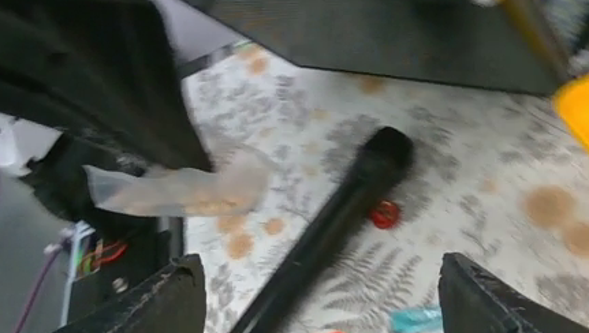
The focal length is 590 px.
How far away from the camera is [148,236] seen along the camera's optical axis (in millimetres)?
628

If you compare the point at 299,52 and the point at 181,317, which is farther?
the point at 299,52

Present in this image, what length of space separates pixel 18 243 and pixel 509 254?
23.04 inches

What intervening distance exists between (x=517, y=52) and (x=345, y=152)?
0.749 feet

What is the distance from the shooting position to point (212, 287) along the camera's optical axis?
565 mm

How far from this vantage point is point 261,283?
21.35 inches

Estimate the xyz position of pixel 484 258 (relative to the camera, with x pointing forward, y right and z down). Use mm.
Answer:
(459, 151, 73)

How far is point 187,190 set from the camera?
0.862ft

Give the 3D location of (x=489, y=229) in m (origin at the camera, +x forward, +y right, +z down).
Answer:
(0.472, 0.159, 0.052)

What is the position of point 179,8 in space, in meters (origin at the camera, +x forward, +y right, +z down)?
(0.796, -0.150, -0.207)

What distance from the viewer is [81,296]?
63.2 cm

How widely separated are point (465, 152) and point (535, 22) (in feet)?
0.582

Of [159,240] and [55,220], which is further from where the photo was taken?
[55,220]

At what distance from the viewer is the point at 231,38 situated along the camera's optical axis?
2.680 feet

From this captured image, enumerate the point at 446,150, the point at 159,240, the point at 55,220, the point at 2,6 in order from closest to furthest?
the point at 2,6
the point at 446,150
the point at 159,240
the point at 55,220

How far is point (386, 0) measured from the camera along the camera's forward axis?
1.210 ft

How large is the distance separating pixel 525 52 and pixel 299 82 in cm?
33.0

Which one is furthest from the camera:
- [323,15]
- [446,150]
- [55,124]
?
[446,150]

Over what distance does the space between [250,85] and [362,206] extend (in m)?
0.276

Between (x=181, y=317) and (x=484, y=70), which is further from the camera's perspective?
(x=484, y=70)

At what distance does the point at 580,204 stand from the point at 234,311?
12.16 inches

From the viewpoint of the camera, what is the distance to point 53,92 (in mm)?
224

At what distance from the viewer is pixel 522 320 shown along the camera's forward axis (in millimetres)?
94
